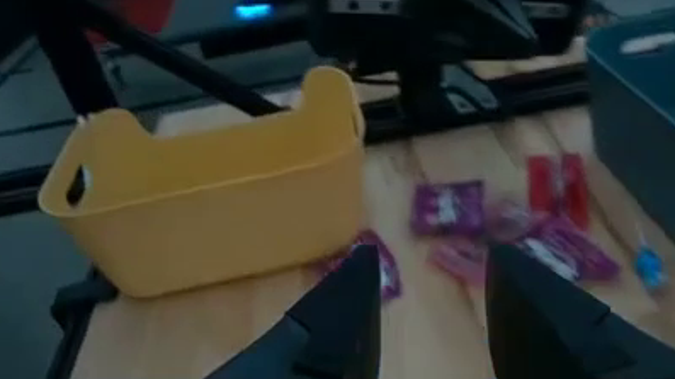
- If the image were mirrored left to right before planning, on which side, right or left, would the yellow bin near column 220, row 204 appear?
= right
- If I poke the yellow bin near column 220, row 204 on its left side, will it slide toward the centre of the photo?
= yes
